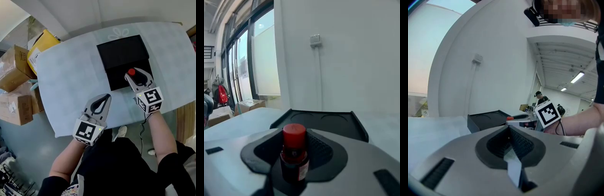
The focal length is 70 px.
How far is the surface at column 317, row 44 away from the surface at column 236, row 135, in cm? 73.1 centimetres
Tell me the distance between the camera and the surface at column 236, row 135. [cm] 22.0 centimetres
What distance is there between the surface at column 297, row 98 and the surface at column 290, row 118, in cm? 38.0 centimetres
Estimate the camera's range to the surface at column 317, row 44. [cm] 45.5 centimetres
Does the surface at column 296, row 49 sit beyond the 20 centimetres mark from the camera? Yep
how far away is the surface at column 297, row 98 from the camera in this shot
[cm] 62.6 centimetres
